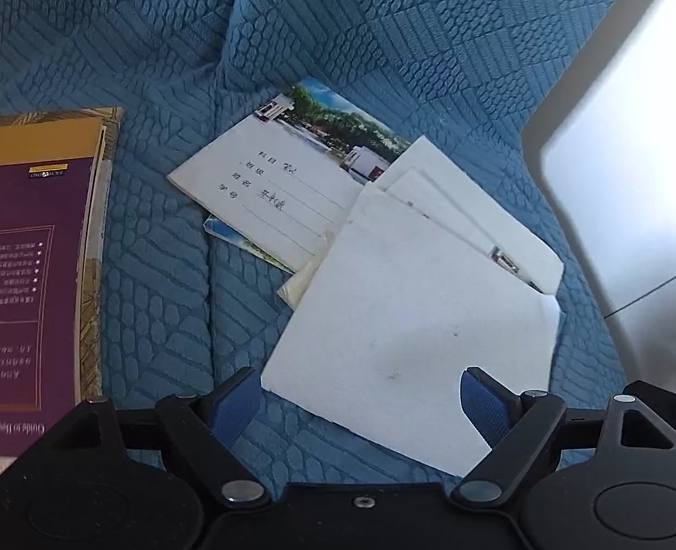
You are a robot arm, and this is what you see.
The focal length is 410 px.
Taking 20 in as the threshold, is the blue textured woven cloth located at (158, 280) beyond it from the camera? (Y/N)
N

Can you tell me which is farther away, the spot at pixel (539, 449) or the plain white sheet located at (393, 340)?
plain white sheet located at (393, 340)

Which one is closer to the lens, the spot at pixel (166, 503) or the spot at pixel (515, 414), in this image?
spot at pixel (166, 503)

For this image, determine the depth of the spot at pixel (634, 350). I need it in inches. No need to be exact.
15

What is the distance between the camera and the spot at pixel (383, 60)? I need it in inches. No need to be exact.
14

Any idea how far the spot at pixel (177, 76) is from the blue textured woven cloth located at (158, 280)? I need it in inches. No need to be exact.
7

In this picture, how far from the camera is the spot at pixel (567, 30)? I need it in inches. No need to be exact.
13

